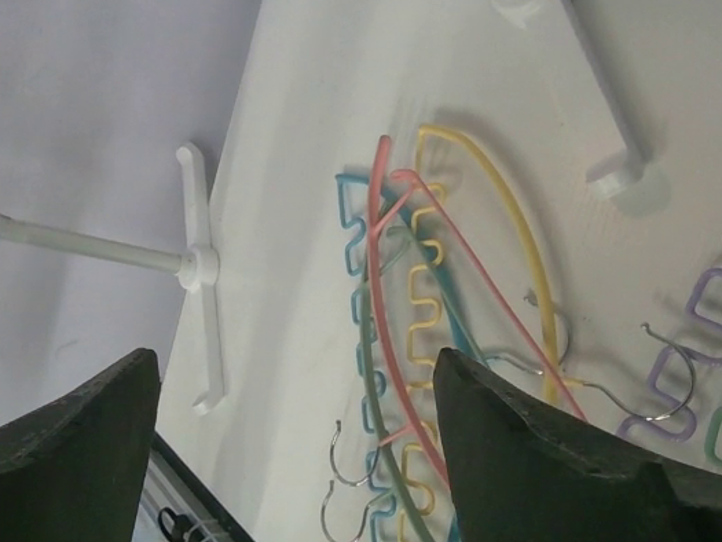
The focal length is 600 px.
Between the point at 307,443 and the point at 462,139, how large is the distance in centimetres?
31.4

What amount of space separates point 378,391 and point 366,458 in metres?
0.060

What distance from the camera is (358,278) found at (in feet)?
1.822

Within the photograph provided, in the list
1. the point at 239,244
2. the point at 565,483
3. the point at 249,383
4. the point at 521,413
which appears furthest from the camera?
the point at 239,244

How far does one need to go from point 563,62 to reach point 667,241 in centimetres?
14.3

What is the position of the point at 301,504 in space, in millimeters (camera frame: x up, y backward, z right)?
(-225, -561, -57)

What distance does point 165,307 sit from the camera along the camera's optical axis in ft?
2.817

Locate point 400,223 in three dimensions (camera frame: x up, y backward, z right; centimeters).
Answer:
(4.1, -52.8, 3.3)

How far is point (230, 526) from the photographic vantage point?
640 mm

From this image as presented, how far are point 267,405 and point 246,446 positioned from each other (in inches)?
2.31

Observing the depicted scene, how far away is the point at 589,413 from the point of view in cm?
38.6

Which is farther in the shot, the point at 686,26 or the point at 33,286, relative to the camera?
the point at 33,286

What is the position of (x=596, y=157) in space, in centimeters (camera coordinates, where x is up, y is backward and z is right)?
(7.2, -39.6, 14.9)

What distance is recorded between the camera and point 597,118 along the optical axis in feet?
1.306

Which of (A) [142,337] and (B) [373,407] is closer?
(B) [373,407]

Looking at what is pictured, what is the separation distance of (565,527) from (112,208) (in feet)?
2.594

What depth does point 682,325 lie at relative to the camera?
0.357 m

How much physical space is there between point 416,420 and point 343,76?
358mm

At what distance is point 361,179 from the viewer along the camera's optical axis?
0.570 m

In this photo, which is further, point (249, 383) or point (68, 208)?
point (68, 208)

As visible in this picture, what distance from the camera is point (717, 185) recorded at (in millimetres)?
358

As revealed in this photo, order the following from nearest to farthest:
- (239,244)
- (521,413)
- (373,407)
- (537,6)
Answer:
(521,413) < (537,6) < (373,407) < (239,244)

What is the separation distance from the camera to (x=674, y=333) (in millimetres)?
359
